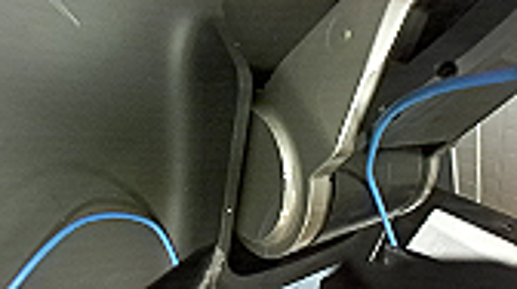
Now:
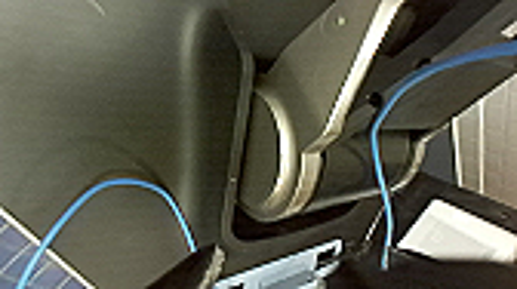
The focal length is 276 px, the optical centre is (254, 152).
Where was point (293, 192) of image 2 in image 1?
[301, 223]
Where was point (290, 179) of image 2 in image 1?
[296, 210]
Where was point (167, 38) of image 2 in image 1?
[154, 51]
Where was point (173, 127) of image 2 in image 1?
[162, 149]
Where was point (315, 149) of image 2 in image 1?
[323, 172]
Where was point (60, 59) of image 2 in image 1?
[27, 77]
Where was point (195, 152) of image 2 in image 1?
[187, 176]
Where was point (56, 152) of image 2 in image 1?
[24, 183]
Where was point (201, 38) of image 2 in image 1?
[192, 50]
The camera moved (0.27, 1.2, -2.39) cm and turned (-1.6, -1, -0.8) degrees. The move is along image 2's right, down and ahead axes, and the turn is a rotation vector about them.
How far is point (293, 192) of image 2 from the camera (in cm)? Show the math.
Match in image 1: (301, 223)
Lens distortion: small
Corrected for the turn = (301, 223) rotated by (1.6, 1, 0.8) degrees = (305, 216)
Shift in y = 216 - 192 = 24 px
Pixels from centre = 216 - 152 = 64 px
Depth = (focal length * move down - pixels from centre * move ahead) / shift = (276 * 1.2 - 64 * (-2.39)) / 24 = (331.2 - (-152.96)) / 24 = 484.16 / 24 = 20.2 cm
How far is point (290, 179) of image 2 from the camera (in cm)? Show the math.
Match in image 1: (296, 210)
Lens distortion: small
Corrected for the turn = (296, 210) rotated by (1.6, 1, 0.8) degrees = (300, 203)
Shift in y = 203 - 179 = 24 px
Pixels from centre = 203 - 152 = 51 px
Depth = (focal length * move down - pixels from centre * move ahead) / shift = (276 * 1.2 - 51 * (-2.39)) / 24 = (331.2 - (-121.89)) / 24 = 453.09 / 24 = 18.9 cm
